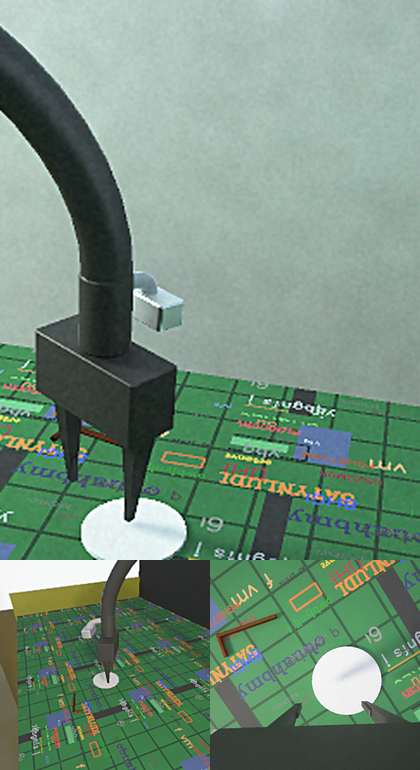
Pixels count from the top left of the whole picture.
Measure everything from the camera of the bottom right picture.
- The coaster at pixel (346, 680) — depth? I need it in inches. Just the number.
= 7.1
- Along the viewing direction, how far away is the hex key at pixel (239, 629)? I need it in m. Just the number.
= 0.185
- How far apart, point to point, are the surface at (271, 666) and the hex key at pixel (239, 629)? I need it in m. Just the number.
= 0.062
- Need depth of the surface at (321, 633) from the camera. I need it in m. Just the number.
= 0.183
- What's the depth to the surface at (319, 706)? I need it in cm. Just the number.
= 19.0
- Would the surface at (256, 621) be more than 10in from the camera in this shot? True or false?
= False.
